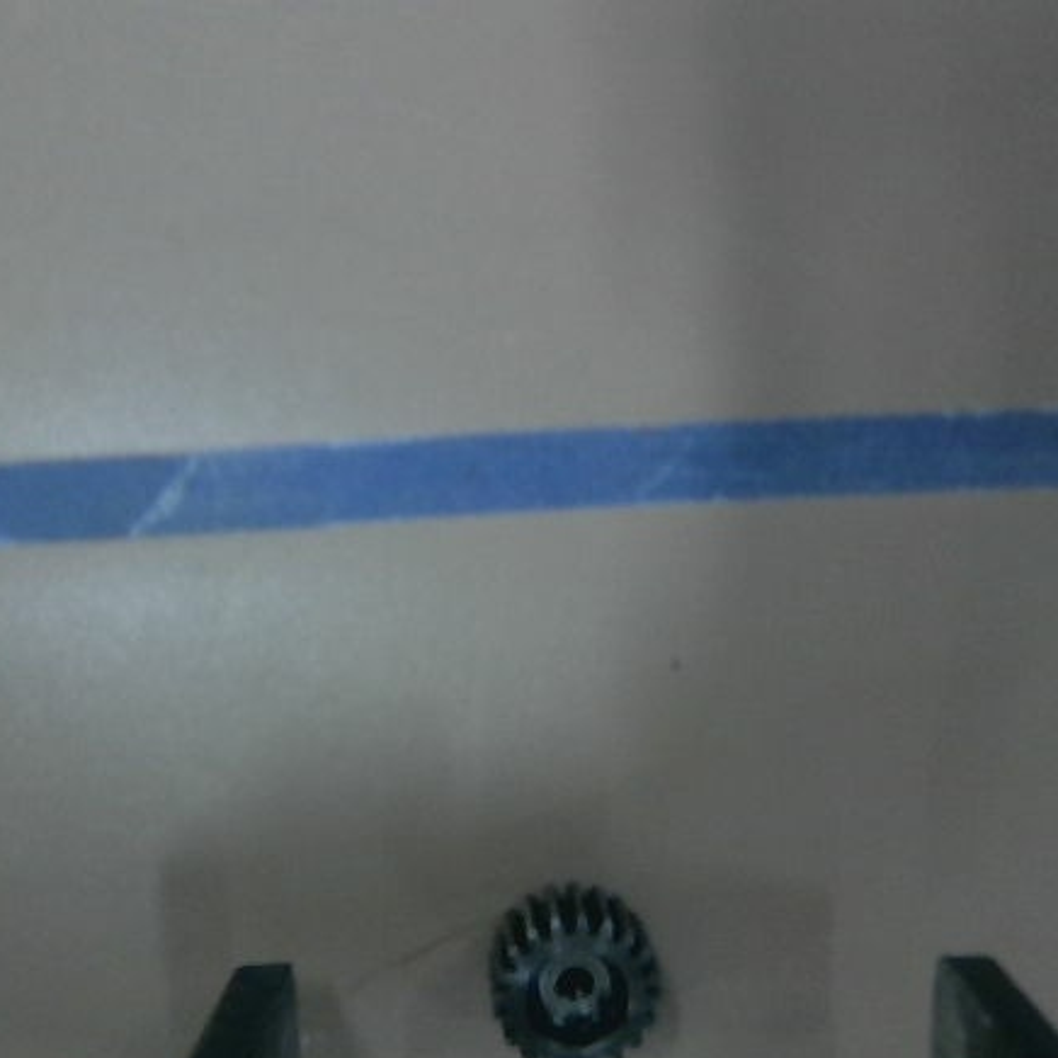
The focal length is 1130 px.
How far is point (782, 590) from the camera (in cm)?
14.7
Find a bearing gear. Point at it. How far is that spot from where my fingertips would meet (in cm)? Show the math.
Where the fingertips would meet: pixel (608, 990), depth ≈ 16.0 cm
Bearing gear: pixel (576, 969), depth ≈ 14.8 cm
Ahead = object depth - fingertip depth = 14.8 - 16.0 = -1.2 cm
Right of the fingertips ≈ -0.5 cm
Down from the fingertips ≈ -0.7 cm
Distance = √(ahead² + right² + down²) = √((-1.2)² + (-0.5)² + (-0.7)²) = 1.5 cm
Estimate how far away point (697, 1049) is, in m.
0.156
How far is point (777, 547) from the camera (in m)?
0.146
